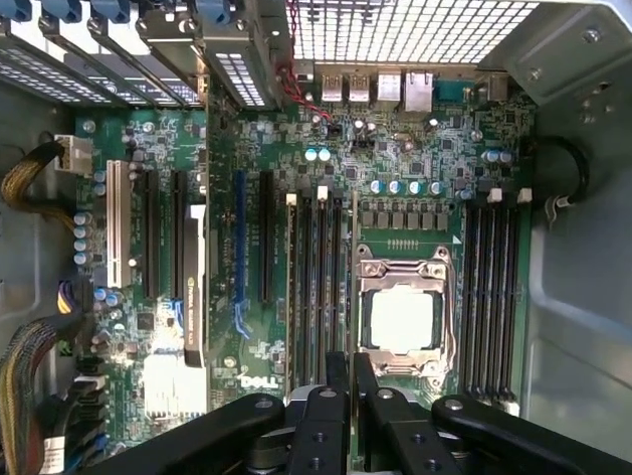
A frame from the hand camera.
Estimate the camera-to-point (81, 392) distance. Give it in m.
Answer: 0.267 m
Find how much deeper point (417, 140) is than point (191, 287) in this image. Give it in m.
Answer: 0.064 m
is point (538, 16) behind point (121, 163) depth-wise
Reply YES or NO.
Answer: NO
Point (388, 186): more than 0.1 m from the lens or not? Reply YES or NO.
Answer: YES
